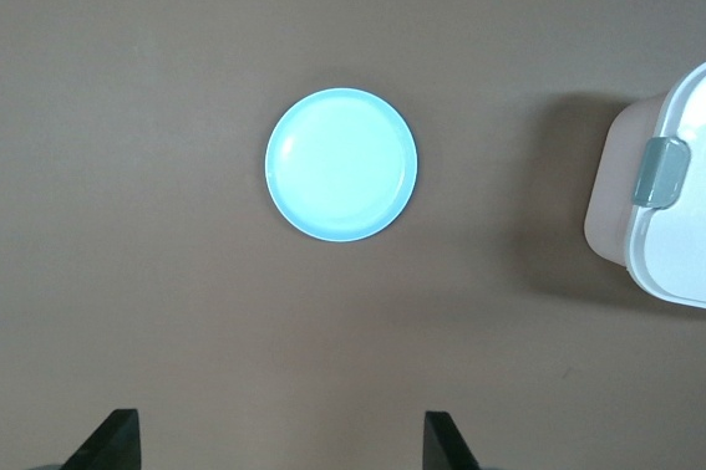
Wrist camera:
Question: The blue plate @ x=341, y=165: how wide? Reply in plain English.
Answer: 188 millimetres, roughly.

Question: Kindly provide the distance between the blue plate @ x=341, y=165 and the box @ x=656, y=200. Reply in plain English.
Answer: My estimate is 331 millimetres.

